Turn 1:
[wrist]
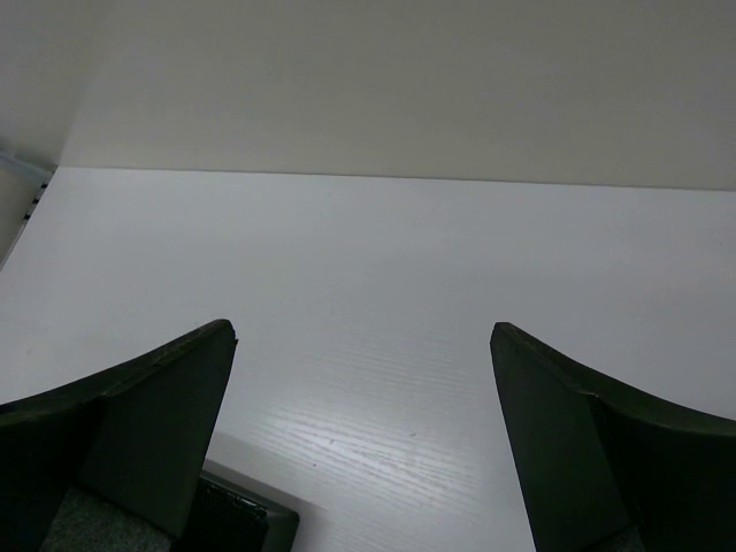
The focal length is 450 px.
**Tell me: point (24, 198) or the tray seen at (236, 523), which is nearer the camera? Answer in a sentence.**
In the depth comparison of point (24, 198) and the tray seen at (236, 523), the closer one is the tray seen at (236, 523).

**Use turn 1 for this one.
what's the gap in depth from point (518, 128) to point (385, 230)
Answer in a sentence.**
Point (385, 230) is more remote from the camera than point (518, 128) by 104 mm.

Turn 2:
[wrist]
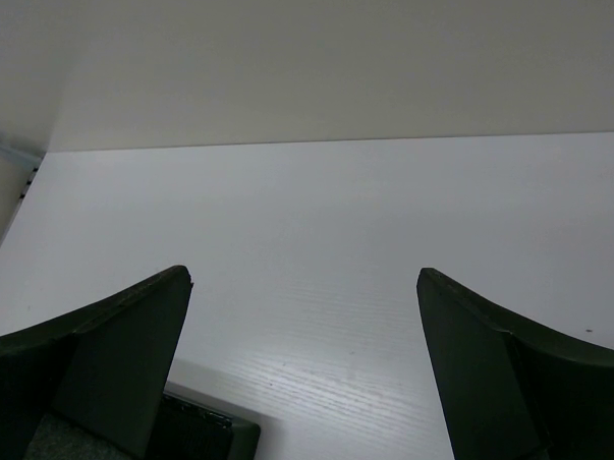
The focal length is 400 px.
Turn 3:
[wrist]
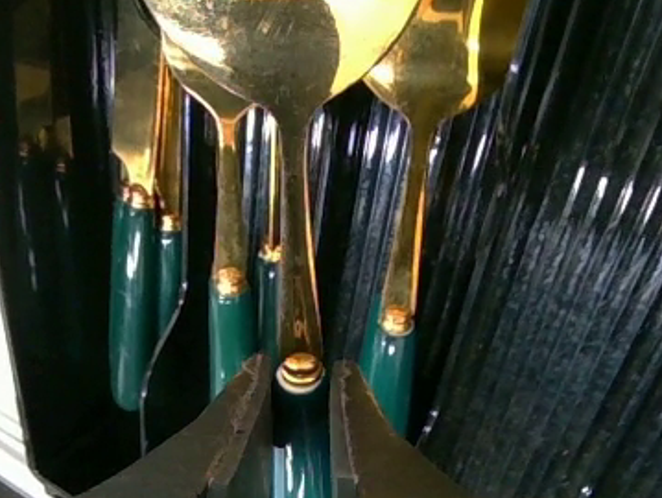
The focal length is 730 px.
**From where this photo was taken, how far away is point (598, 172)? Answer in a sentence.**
The estimated depth of point (598, 172) from the camera is 151 mm.

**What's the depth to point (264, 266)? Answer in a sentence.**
Judging by eye, point (264, 266) is 195 mm from the camera.

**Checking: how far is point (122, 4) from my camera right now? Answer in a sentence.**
Point (122, 4) sits 189 mm from the camera.

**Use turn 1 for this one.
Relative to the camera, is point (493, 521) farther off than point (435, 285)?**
no

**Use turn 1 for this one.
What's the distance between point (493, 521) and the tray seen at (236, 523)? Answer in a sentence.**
The straight-line distance between point (493, 521) and the tray seen at (236, 523) is 196 mm.

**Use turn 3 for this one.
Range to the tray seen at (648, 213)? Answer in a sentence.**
The distance from the camera to the tray seen at (648, 213) is 151 mm.

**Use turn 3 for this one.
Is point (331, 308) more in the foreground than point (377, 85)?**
no

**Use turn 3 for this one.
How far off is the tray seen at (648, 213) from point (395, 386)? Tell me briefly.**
Straight-line distance, point (395, 386) to the tray seen at (648, 213): 71 mm.

